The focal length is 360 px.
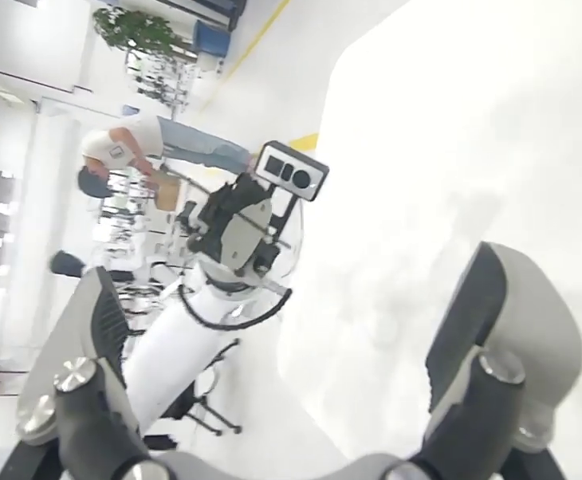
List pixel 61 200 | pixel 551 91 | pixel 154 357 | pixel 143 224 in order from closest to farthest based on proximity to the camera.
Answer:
pixel 551 91 < pixel 154 357 < pixel 143 224 < pixel 61 200

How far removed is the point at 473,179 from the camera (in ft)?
1.12

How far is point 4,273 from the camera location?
5.35 m

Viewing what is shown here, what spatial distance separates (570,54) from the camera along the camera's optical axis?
11.14 inches

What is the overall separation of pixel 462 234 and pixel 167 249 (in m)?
2.94

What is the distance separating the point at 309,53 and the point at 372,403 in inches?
103.54

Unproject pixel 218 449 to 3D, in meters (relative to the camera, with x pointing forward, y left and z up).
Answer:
(2.835, 0.592, -1.690)

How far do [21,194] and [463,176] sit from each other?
21.659 feet

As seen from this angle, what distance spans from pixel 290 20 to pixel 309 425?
3104 millimetres

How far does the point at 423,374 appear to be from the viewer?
0.35 metres

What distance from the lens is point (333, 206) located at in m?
0.57

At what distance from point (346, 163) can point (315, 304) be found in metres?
0.23

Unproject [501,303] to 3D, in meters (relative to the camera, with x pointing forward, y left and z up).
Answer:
(0.080, -0.047, -0.014)

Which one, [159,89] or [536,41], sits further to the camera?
[159,89]

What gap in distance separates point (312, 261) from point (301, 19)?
2832 mm

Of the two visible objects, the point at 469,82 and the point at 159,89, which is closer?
the point at 469,82

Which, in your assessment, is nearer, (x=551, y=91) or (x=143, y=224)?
(x=551, y=91)

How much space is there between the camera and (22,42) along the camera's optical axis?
5.33m

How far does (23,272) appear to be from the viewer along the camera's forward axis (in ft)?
17.78

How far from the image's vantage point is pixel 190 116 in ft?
20.52

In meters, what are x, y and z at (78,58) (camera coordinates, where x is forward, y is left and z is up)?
(5.626, 3.422, 2.910)

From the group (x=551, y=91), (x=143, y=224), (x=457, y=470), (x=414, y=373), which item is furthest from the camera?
(x=143, y=224)

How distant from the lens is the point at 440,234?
36.2cm
